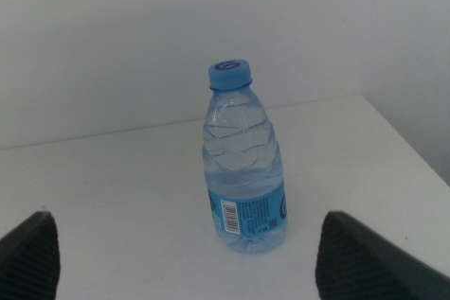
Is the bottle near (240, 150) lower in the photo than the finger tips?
no
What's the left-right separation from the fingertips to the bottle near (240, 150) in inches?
2.0 inches right
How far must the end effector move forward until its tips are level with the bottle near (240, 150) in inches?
8.0 inches
